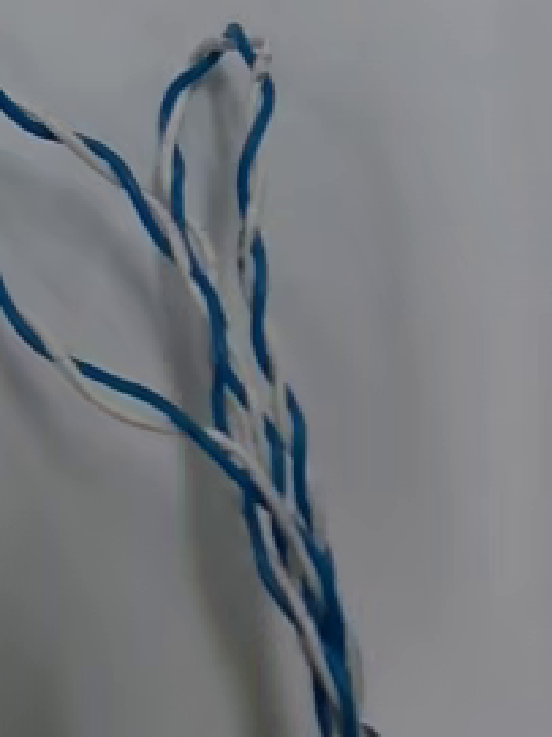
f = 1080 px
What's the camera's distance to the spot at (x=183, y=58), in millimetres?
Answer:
104 mm.
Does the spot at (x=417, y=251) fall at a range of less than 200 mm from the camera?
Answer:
Yep.
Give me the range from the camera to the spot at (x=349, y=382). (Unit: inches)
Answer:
4.3 in.
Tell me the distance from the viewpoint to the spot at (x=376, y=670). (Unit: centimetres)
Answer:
11.5 cm.
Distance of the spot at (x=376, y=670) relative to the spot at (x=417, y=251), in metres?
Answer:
0.045 m.
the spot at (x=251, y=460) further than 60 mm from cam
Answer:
Yep.
